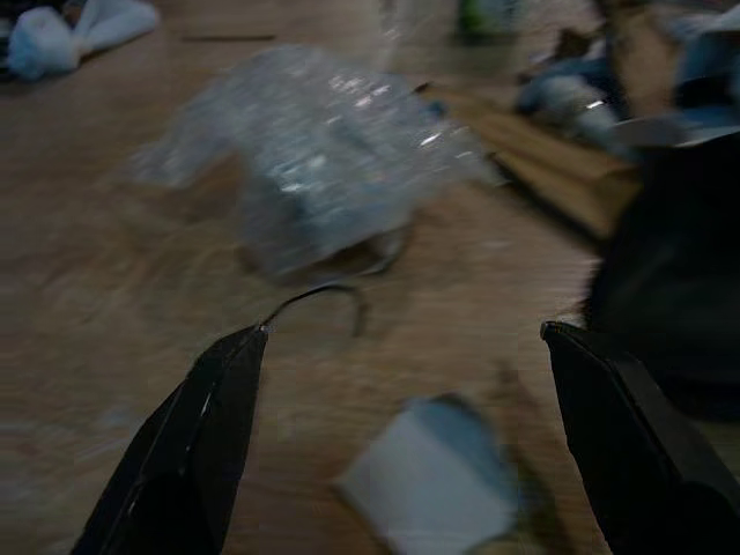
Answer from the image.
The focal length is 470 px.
Which of these is closer to the viewer: the surface at x=322, y=335 or the surface at x=322, y=457? Format: JSON -> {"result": "surface at x=322, y=457"}
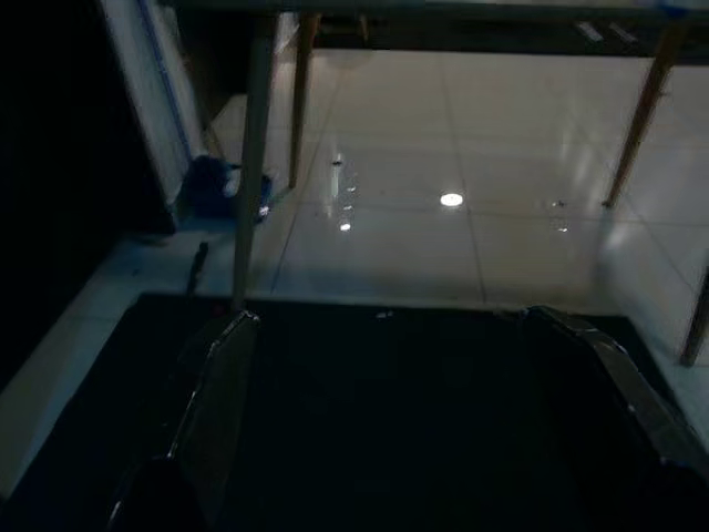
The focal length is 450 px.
Which of these is closer to the viewer: the surface at x=670, y=422 or the surface at x=214, y=254? Format: JSON -> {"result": "surface at x=670, y=422"}
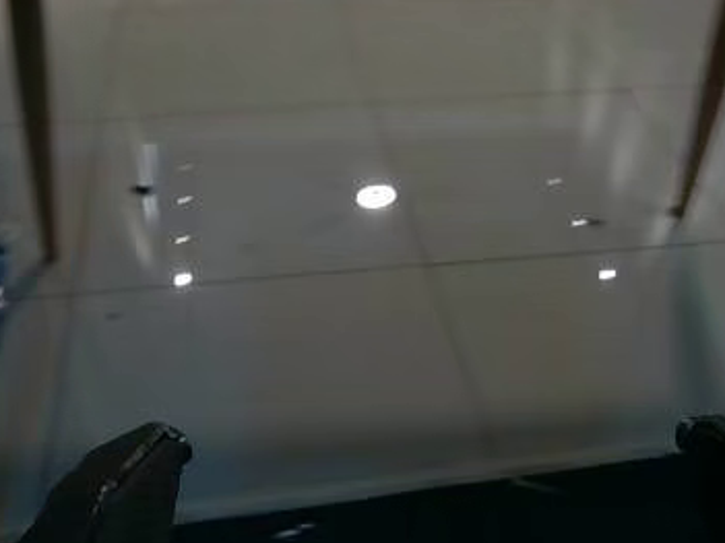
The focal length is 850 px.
Which of these is closer to the viewer: the surface at x=486, y=496 or the surface at x=484, y=387? Format: JSON -> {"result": "surface at x=486, y=496"}
